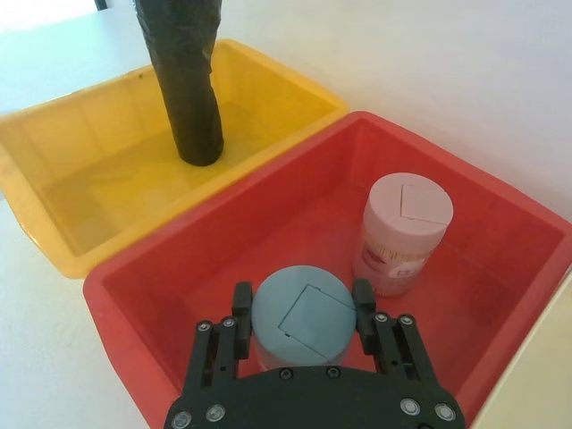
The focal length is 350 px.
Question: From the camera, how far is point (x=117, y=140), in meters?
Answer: Measured from the camera, point (x=117, y=140) is 0.383 m away.

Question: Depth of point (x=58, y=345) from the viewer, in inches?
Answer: In this image, the depth of point (x=58, y=345) is roughly 10.2 in.

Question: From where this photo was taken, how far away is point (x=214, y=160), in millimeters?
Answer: Point (x=214, y=160) is at a depth of 386 mm.

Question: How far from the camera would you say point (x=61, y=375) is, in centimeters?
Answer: Point (x=61, y=375) is at a depth of 24.8 cm.

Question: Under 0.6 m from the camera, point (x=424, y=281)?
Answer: yes

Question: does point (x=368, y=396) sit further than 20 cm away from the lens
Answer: no

